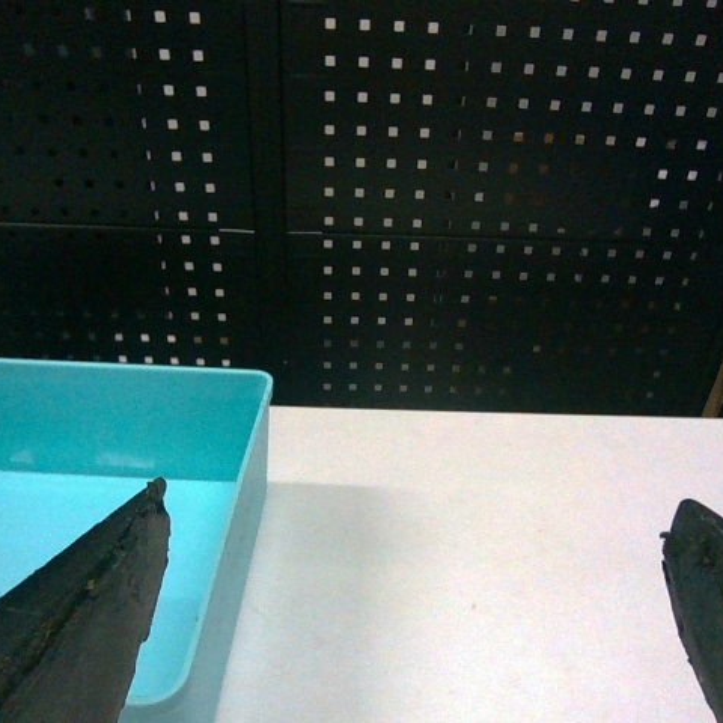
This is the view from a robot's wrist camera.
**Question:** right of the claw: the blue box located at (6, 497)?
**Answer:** nope

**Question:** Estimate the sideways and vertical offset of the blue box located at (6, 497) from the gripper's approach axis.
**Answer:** 280 mm left and 234 mm down

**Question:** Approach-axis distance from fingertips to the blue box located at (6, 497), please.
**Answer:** about 259 mm

